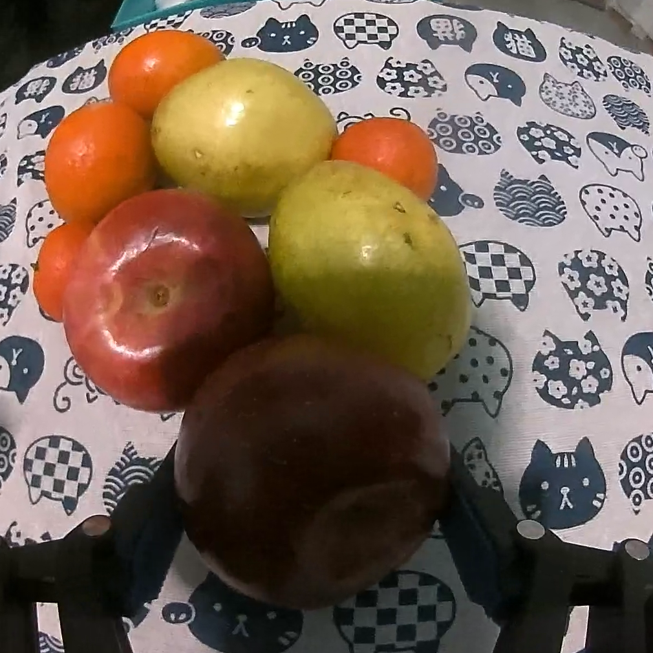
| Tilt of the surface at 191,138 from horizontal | 40° |
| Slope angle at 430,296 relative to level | 40° |
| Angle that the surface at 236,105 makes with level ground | 27° |
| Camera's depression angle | 68° |
